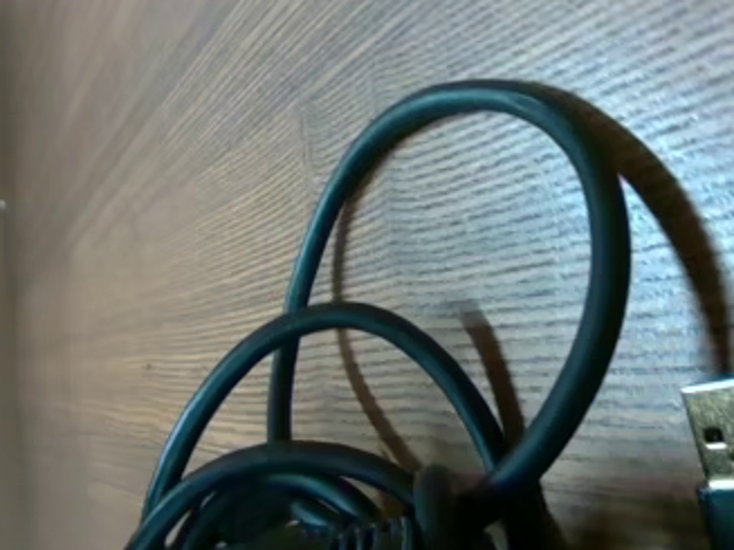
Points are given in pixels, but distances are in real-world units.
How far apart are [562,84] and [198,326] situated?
0.186 metres

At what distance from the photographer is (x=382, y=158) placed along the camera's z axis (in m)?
0.166

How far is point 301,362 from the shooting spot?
20.2cm

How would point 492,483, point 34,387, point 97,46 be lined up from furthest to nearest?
1. point 34,387
2. point 97,46
3. point 492,483

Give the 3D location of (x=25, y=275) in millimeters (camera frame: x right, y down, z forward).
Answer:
(-276, 1, 624)

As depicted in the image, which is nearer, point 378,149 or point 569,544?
point 569,544

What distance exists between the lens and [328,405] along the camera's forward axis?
190 mm

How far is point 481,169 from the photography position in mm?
137

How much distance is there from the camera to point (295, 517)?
5.91 inches

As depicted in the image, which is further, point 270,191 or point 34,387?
point 34,387

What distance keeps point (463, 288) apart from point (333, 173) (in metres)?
0.051

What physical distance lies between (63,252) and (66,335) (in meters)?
0.053

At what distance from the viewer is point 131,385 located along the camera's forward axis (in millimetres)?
355

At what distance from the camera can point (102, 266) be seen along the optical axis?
0.395 m

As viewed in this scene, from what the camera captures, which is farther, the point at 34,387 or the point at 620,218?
the point at 34,387

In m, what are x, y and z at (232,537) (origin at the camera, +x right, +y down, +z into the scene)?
(-0.028, 0.055, 0.155)

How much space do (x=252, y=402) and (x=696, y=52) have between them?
17.1 cm

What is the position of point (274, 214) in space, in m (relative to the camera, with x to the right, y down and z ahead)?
(-0.026, -0.017, 0.215)

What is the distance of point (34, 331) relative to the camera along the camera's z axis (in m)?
0.601

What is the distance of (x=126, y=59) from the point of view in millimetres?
343

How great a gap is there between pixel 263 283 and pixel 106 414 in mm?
221

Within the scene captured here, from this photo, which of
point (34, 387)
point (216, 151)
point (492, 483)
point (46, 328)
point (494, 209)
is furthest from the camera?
point (34, 387)
